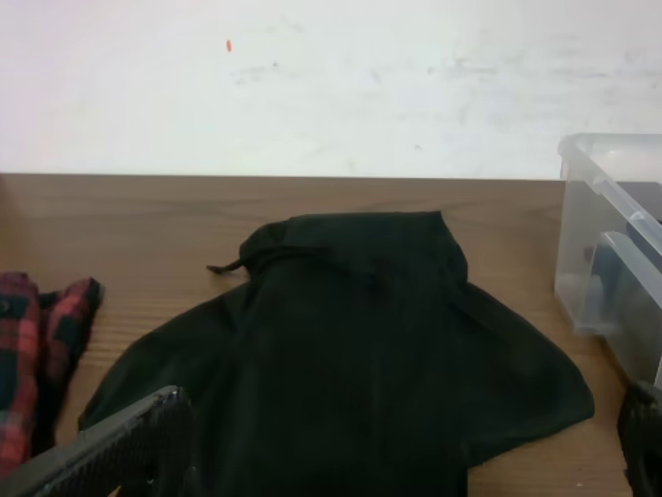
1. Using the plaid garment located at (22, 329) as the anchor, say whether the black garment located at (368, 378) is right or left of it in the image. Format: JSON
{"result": "right"}
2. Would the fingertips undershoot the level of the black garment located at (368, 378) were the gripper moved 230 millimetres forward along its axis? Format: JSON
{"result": false}
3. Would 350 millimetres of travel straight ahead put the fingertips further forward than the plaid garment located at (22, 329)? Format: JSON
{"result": true}
